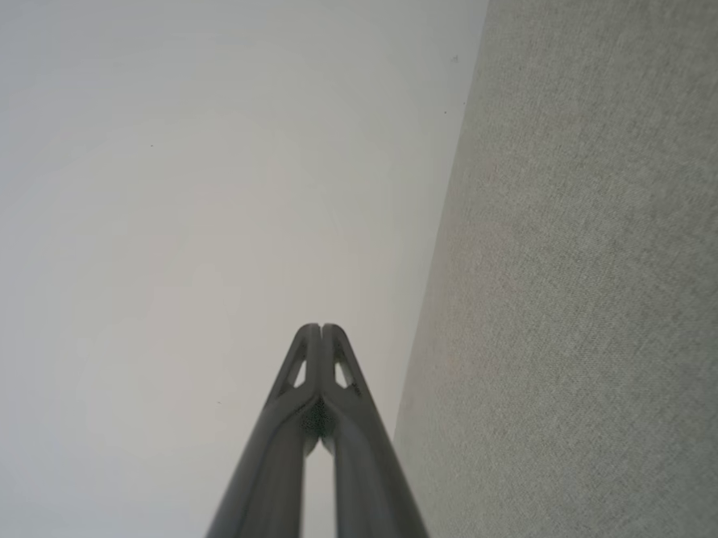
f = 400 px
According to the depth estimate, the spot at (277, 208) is 58 centimetres from the camera.
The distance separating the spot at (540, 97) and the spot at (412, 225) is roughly 43 centimetres.
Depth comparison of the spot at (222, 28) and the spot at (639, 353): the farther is the spot at (222, 28).
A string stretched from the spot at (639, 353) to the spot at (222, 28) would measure 56 centimetres.
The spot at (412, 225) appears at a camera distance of 65 centimetres.
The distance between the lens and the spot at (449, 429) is 31 centimetres.
